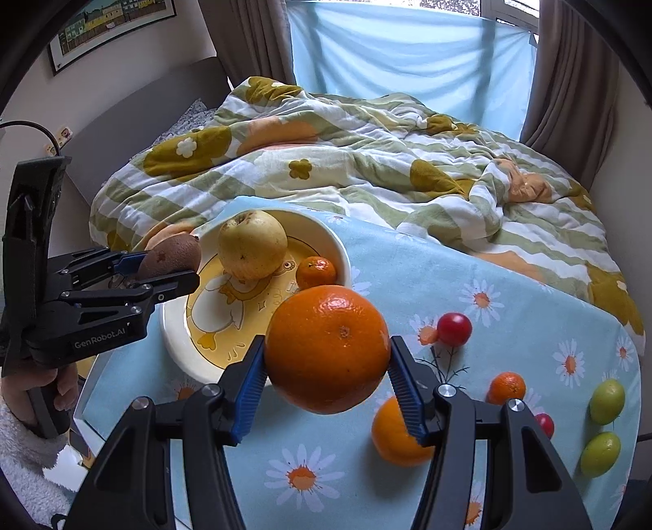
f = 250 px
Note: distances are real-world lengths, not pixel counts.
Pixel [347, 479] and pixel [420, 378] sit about 14.6 cm from each other.
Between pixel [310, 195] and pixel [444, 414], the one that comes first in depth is pixel [444, 414].
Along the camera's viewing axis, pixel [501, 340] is 20.1 cm out.
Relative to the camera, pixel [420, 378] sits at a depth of 8.2 cm.
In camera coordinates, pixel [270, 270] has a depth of 24.2 cm.
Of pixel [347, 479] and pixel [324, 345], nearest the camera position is pixel [324, 345].
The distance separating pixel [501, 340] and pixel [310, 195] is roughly 54.2 cm.
